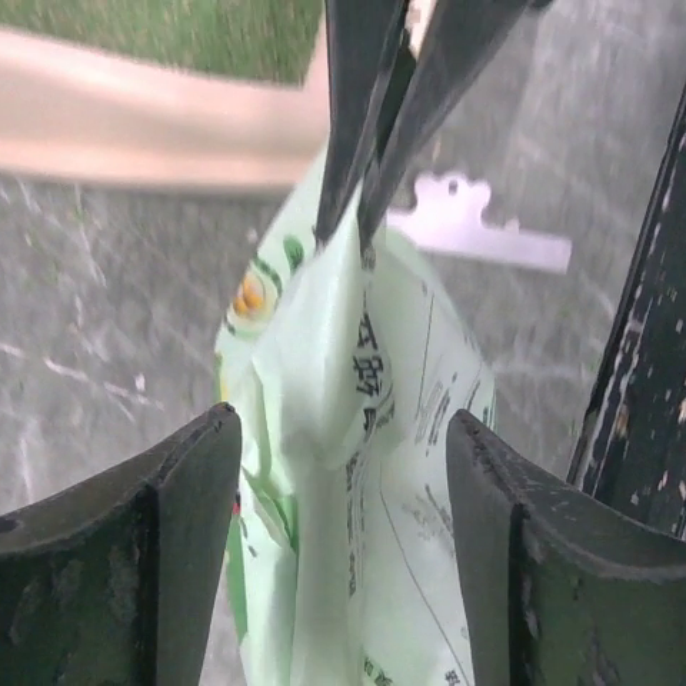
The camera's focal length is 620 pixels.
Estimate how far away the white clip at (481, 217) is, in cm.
38.9
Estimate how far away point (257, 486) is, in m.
0.166
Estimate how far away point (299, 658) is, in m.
0.158
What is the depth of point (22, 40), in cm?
25.7
